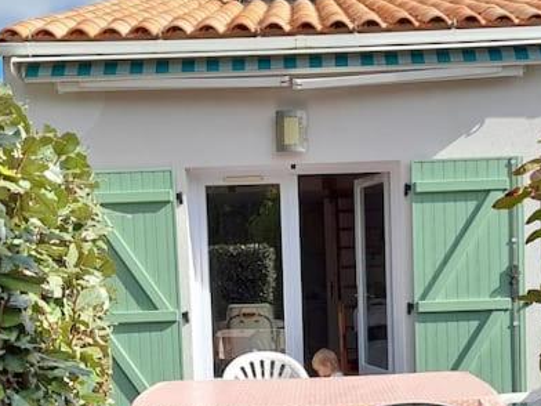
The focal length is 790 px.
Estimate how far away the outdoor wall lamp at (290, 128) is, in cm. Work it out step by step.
Edge pixels: (290, 109), (290, 153)
Real size ≈ 37.4 cm
Apparent size = 153 − 109 = 44 px
Distance = focal length × real size / apparent size = 790 × 37.4 / 44 = 671.5 cm
